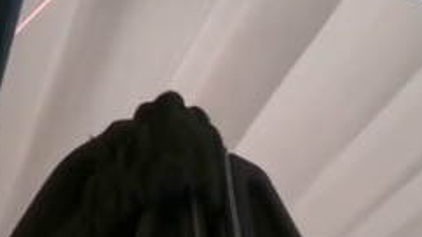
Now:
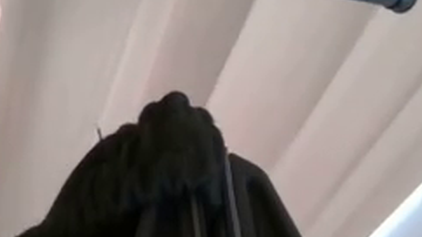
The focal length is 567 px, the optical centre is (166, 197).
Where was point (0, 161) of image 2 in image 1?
[56, 116]
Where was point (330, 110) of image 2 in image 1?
[390, 129]
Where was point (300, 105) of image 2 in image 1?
[361, 118]
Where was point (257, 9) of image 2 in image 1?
[337, 11]
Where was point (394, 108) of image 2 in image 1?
out of view
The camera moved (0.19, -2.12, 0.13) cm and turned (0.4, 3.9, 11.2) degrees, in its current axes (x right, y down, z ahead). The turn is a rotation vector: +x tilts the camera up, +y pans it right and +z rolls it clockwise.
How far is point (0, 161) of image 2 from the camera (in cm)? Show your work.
In image 1: (56, 116)
Lens distortion: small
Corrected for the turn = (56, 116) rotated by (-0.4, -3.9, -11.2) degrees = (2, 146)
Parallax in y = 146 − 161 = -15 px
Pixels from centre = 146 − 197 = -51 px
Depth = (focal length × move down − pixels from centre × move ahead) ÷ parallax = (567 × (-2.12) − (-51) × 0.13) ÷ (-15) = (-1202.04 − (-6.63)) ÷ (-15) = -1195.41 ÷ (-15) = 79.7 cm
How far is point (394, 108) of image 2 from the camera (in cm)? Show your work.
In image 1: out of view, so can't triangulate
Depth ≈ 92.3 cm
